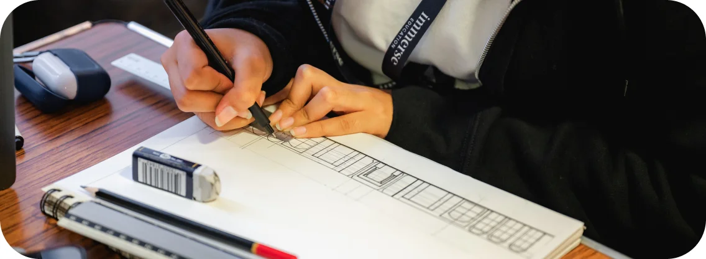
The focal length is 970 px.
- How long do you think the charging case is (centimetres)? Format: JSON
- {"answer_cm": 6.5}
- Looking at this photo, what's the depth of the charging case (centimetres)? Format: JSON
- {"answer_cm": 65.3}
